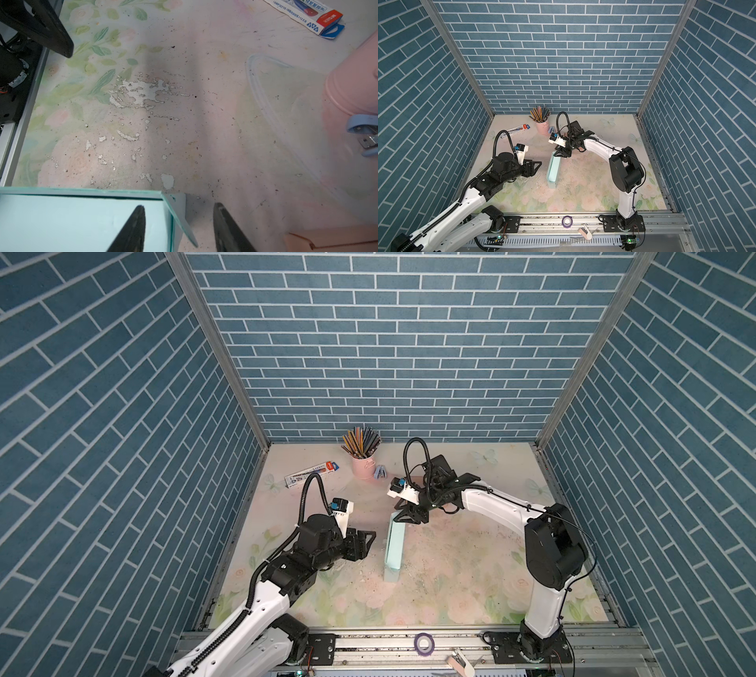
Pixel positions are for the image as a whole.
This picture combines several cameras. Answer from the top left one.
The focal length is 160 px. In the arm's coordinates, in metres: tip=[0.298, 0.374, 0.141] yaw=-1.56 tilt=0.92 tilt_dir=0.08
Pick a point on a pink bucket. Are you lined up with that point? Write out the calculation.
Pink bucket: at (361, 85)
Spot straight below the gripper: (184, 207)
Offset right in the image ≈ 0.229 m
Offset up in the image ≈ 0.131 m
Image right, in the arm's axes = (cos(yaw), sin(yaw)) = (cos(-1.56), sin(-1.56)) = (0.011, -1.000)
Image up, in the arm's axes = (-sin(yaw), cos(yaw)) = (1.000, 0.011)
Move = offset right × image right + offset up × image up = 0.229 × (0.011, -1.000) + 0.131 × (1.000, 0.011) = (0.134, -0.228) m
Target = tip + move = (0.298, 0.374) + (0.134, -0.228) = (0.432, 0.146) m
Length of the move = √(0.134² + (-0.228)²) = 0.264 m
Lined up (within 0.02 m)? 0.264 ≥ 0.02, so no
